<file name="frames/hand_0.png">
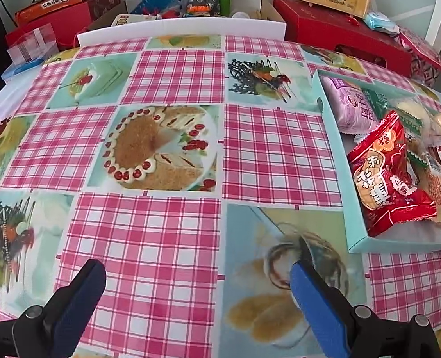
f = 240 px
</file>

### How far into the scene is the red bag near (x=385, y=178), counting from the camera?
136mm.

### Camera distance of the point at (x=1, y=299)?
121mm.

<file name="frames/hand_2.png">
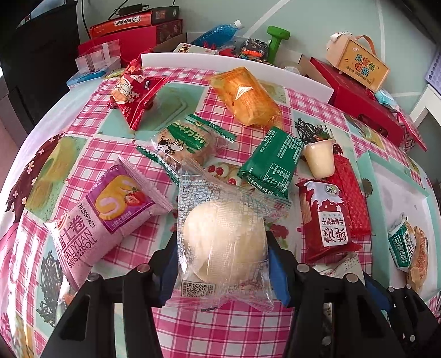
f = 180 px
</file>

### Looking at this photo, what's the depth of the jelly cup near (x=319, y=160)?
167mm.

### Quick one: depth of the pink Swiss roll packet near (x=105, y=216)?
97mm.

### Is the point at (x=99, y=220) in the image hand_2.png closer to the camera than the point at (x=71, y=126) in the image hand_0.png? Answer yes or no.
Yes.

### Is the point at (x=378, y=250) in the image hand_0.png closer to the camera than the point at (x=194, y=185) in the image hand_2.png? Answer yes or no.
No.

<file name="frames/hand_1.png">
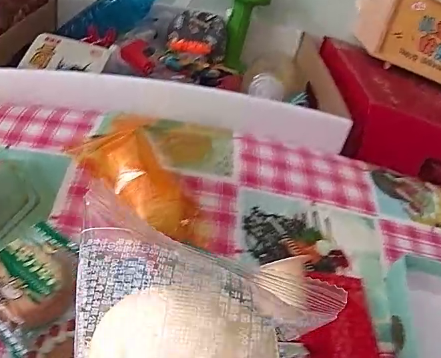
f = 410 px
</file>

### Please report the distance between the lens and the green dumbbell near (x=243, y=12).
589mm.

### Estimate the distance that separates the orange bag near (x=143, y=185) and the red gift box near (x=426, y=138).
377mm.

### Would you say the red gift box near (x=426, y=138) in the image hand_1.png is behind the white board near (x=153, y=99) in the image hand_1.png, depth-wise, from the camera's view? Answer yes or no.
Yes.

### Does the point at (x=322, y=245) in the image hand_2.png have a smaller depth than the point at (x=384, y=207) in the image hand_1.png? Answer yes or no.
Yes.

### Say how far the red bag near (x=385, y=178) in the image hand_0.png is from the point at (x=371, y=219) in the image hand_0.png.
41mm.

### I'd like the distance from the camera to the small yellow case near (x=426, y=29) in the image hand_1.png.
534mm.

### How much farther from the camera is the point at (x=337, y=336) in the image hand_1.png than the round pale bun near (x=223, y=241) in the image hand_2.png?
144mm.

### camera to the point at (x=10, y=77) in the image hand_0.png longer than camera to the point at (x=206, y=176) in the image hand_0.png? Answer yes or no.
Yes.

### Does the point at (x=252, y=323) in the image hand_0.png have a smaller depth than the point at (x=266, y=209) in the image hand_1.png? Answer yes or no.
Yes.

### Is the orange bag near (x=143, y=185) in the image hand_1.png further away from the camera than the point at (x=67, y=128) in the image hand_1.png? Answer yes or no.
No.

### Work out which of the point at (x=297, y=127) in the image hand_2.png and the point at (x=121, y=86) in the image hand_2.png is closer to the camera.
The point at (x=121, y=86) in the image hand_2.png.

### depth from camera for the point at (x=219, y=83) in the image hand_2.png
194mm.

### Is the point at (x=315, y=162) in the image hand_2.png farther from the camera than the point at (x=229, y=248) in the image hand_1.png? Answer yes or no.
No.

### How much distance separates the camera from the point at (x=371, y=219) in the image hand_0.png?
162mm.

